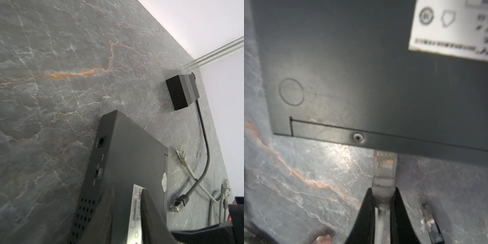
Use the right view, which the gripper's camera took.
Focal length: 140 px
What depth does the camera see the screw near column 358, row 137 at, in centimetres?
The screw near column 358, row 137 sits about 6.4 centimetres away.

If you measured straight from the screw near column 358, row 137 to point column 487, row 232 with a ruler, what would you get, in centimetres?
About 13.3 centimetres, straight-line.

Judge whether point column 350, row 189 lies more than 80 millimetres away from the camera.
Yep

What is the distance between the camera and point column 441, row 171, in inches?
It's 3.6 inches away.

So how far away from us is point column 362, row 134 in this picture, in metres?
Depth: 0.063 metres.

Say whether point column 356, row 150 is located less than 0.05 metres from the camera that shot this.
Nope

